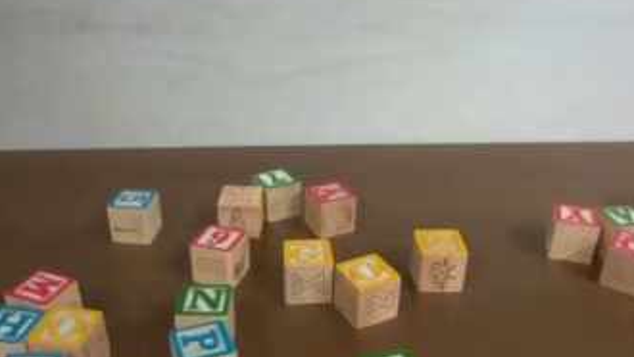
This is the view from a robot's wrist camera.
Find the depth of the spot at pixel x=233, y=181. 55.7cm
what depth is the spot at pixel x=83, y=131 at 60.9cm
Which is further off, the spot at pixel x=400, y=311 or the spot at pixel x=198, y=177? the spot at pixel x=198, y=177
